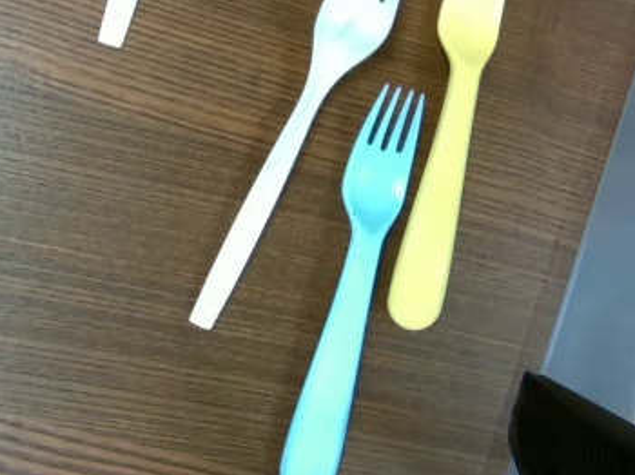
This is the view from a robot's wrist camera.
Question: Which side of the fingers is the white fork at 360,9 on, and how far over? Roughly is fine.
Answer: 5 centimetres to the right

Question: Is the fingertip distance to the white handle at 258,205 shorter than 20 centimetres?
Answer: yes

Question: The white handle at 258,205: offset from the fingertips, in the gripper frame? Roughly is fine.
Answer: 1 centimetre to the right / 3 centimetres down / 13 centimetres forward

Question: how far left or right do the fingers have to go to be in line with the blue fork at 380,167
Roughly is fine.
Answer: 6 centimetres to the right

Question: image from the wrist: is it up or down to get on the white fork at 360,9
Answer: up

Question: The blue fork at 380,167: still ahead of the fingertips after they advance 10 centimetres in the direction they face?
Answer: yes

